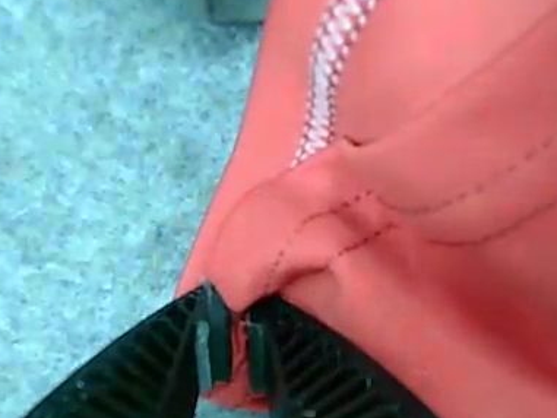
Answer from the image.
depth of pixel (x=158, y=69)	112 mm
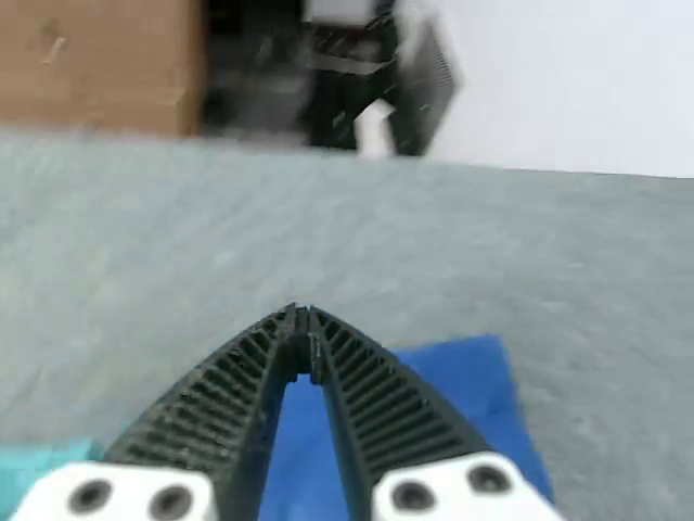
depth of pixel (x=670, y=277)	400 mm
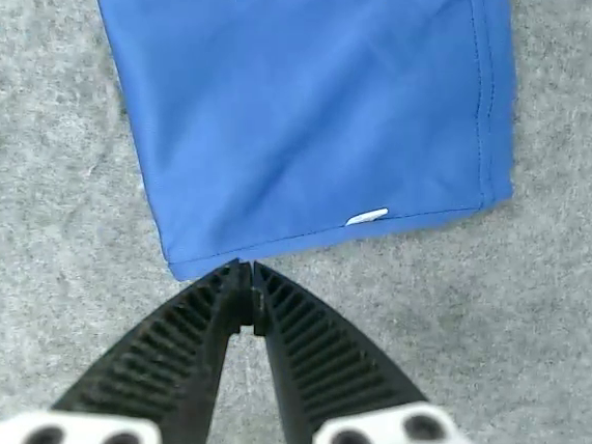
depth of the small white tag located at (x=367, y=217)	219 mm
